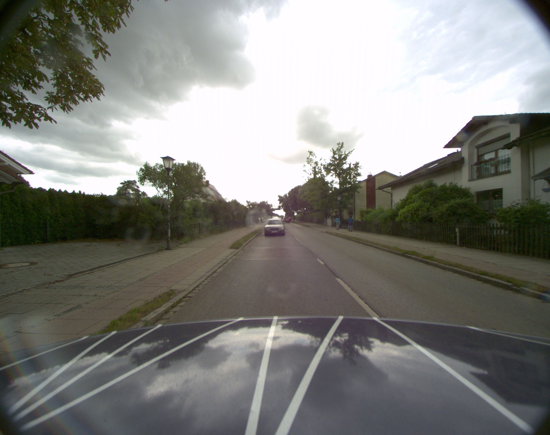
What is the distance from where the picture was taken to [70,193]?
1107 centimetres

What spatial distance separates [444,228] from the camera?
8993 millimetres

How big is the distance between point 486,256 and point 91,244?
17.4 metres

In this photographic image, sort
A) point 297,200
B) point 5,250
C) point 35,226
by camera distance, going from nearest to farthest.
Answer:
point 5,250
point 35,226
point 297,200

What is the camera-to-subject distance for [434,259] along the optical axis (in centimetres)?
628

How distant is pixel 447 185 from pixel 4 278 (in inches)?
854

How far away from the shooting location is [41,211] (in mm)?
9409

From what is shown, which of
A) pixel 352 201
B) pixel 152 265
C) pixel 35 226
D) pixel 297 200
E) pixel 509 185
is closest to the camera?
pixel 152 265

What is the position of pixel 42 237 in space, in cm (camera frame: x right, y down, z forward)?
(-1129, 87, 933)

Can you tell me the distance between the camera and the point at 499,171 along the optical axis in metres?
10.5

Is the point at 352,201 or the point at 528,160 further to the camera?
the point at 352,201

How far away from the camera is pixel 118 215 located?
11611mm

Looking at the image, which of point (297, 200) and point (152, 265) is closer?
point (152, 265)

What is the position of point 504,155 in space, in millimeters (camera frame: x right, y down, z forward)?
(12536, -3489, 10589)

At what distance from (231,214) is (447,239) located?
19586mm

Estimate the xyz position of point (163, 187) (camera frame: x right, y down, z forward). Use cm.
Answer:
(-586, -167, 1007)

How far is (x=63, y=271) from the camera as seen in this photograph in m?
5.51

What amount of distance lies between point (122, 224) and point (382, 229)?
17.6m

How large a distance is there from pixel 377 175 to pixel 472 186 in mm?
20438

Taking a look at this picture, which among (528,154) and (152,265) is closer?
(152,265)

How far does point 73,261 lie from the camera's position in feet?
21.8

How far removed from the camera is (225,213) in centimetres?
2140

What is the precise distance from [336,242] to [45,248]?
14.4 metres
